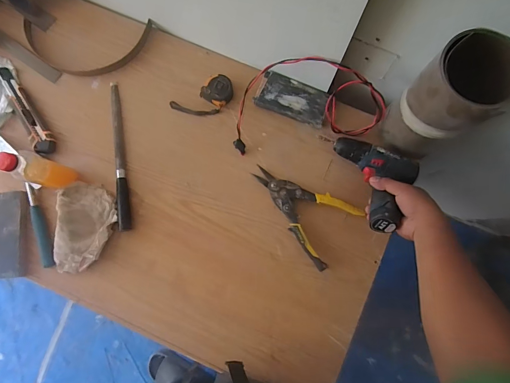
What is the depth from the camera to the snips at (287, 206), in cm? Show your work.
Opposite edges: (258, 164), (323, 270)
Real size across the line of sight: about 25.0 cm
Size in the image = sqrt((323 - 258)^2 + (270 - 164)^2) = 124 px
Focal length: about 330 px
Distance = focal length * real size / size in the image = 330 * 25.0 / 124 = 66.5 cm
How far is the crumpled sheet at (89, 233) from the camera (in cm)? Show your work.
Opposite edges: (81, 182), (81, 271)
Real size across the line of sight: about 17.9 cm
Size in the image = 271 - 182 = 89 px
Distance = focal length * real size / size in the image = 330 * 17.9 / 89 = 66.4 cm
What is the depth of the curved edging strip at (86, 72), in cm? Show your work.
Opposite edges: (23, 31), (151, 31)
Real size across the line of sight: about 28.3 cm
Size in the image = 151 - 23 = 128 px
Distance = focal length * real size / size in the image = 330 * 28.3 / 128 = 73.0 cm
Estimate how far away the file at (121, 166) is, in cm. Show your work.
Opposite edges: (112, 82), (125, 230)
Real size across the line of sight: about 31.2 cm
Size in the image = sqrt((125 - 112)^2 + (230 - 82)^2) = 149 px
Distance = focal length * real size / size in the image = 330 * 31.2 / 149 = 69.1 cm
